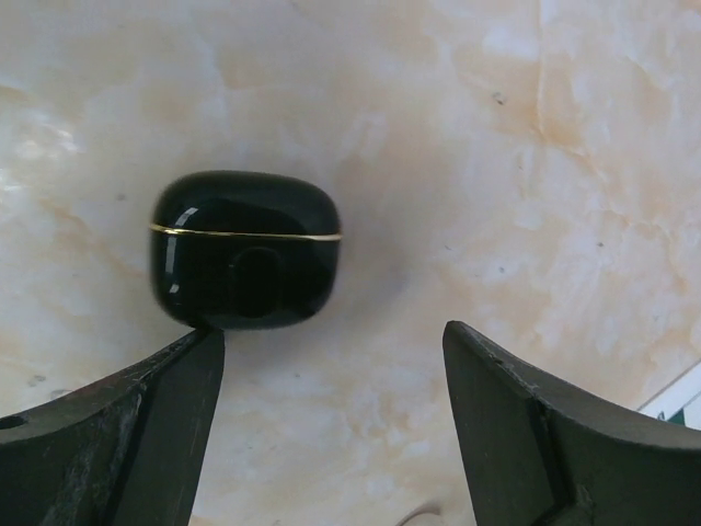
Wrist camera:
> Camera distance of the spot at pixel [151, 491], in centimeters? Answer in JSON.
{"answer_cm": 9.3}
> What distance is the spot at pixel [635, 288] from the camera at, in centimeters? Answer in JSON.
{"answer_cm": 22.9}
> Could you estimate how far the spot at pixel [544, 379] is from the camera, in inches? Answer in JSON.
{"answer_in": 3.9}
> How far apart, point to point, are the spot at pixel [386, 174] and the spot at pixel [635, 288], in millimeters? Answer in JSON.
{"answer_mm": 150}
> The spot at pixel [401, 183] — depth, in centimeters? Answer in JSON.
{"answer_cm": 16.4}
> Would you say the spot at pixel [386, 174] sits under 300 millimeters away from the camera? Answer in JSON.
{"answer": true}
